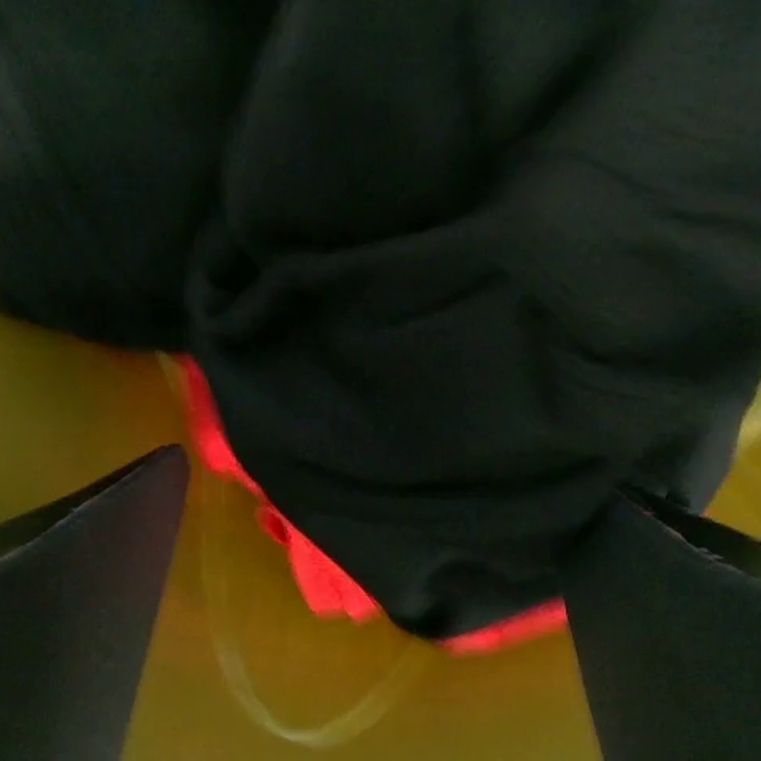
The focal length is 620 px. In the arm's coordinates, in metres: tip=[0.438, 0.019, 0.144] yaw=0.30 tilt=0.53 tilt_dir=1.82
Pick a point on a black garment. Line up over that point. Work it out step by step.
Black garment: pixel (484, 257)
Going straight down, the gripper lands at: (359, 461)
Error right in the picture ≈ 0.022 m
Error up in the picture ≈ 0.053 m
Picture right, in the arm's axes = (cos(yaw), sin(yaw)) = (cos(0.30), sin(0.30)) = (0.955, 0.296)
Picture up, in the arm's axes = (-sin(yaw), cos(yaw)) = (-0.296, 0.955)
Move = error right · picture right + error up · picture up = 0.022 · (0.955, 0.296) + 0.053 · (-0.296, 0.955) = (0.005, 0.057) m
Target = tip + move = (0.438, 0.019) + (0.005, 0.057) = (0.443, 0.076) m
Distance to move = √(0.005² + 0.057²) = 0.057 m
Lined up before the move (within 0.02 m)? 0.057 ≥ 0.02, so no
